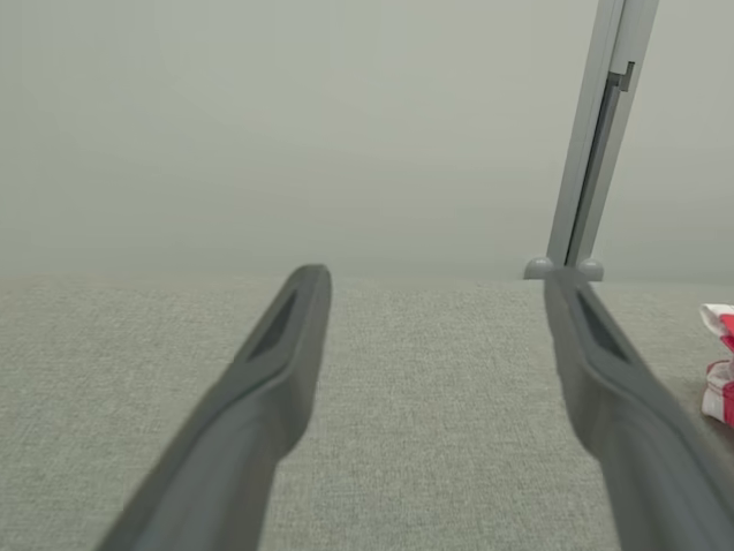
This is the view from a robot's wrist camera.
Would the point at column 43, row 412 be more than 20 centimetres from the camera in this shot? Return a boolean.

True

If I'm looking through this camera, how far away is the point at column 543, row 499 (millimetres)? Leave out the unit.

250

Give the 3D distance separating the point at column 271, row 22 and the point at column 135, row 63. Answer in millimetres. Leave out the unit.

158

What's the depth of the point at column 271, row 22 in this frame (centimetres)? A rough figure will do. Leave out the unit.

62

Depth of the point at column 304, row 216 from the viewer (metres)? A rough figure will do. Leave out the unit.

0.73

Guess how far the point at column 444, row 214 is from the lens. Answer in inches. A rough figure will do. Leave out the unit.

28

